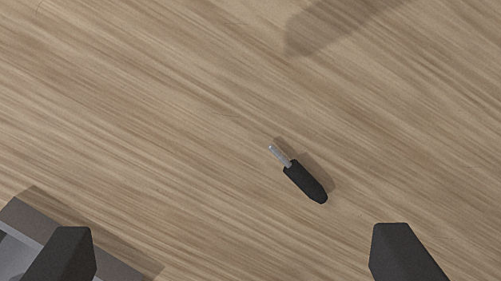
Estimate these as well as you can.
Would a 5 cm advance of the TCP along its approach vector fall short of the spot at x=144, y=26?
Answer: yes
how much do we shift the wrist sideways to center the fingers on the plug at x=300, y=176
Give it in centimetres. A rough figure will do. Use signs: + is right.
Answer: 4
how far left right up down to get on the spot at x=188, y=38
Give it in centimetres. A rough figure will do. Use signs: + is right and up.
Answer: (-2, 5)
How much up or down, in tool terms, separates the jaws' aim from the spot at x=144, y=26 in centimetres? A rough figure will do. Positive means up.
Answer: 5
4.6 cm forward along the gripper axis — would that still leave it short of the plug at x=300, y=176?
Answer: yes
